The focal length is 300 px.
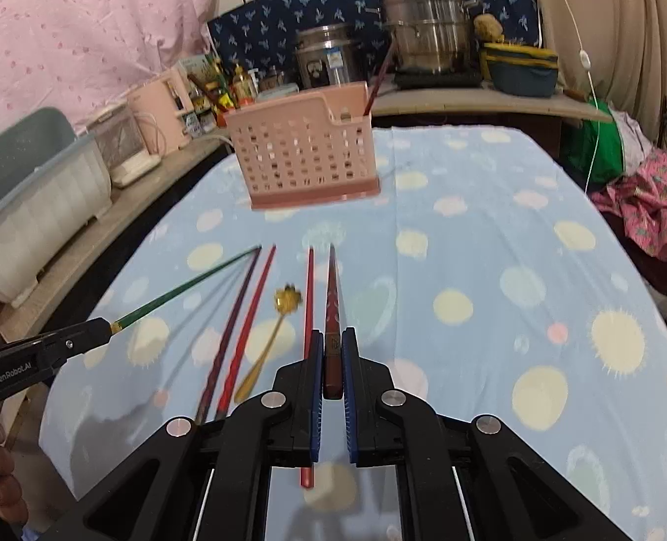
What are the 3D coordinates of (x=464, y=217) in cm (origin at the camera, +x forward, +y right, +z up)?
(31.7, 14.6, 5.9)

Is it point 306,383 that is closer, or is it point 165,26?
point 306,383

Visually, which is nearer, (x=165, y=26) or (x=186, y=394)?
(x=186, y=394)

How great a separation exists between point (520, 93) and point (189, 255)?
0.882 meters

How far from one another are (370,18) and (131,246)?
3.874ft

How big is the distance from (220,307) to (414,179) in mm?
302

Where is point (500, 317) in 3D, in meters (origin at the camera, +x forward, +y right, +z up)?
(0.218, 0.134, -0.038)

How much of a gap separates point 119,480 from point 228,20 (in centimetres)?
158.8

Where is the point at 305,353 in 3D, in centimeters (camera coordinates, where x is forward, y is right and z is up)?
(23.6, -2.2, -6.6)

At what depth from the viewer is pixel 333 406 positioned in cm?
19.9

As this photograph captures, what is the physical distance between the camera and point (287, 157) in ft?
1.211

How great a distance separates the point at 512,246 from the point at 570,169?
79.1 centimetres

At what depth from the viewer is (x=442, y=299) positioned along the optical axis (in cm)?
24.6

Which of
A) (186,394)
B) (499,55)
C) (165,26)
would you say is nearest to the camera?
(186,394)

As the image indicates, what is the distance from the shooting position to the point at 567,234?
0.861 feet

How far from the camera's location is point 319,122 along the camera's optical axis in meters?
0.336

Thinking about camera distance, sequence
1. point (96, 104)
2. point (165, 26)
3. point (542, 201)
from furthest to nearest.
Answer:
point (165, 26), point (96, 104), point (542, 201)

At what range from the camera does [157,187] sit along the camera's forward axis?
0.534 metres

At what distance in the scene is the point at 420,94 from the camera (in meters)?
0.741

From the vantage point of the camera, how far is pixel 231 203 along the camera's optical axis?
459 millimetres

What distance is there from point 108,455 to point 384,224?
0.373 meters

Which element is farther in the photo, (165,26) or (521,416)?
(165,26)

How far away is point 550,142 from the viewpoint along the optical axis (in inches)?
26.78
